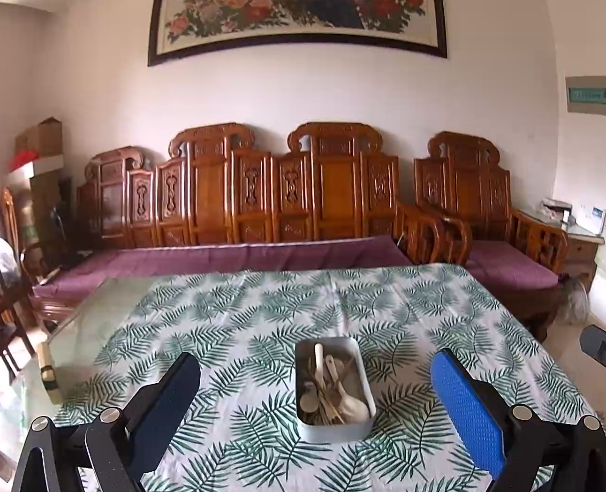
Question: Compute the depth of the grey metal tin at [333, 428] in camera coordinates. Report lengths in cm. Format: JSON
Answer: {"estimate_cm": 35.7}

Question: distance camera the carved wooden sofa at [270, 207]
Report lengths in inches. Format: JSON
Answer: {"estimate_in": 62.0}

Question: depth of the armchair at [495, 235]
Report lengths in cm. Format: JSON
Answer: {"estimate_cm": 155.0}

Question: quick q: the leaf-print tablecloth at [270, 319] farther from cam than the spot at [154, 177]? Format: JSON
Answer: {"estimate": false}

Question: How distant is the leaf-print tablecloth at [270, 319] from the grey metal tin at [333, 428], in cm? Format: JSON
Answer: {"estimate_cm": 38.3}

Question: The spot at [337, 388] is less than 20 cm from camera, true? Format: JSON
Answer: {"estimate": false}

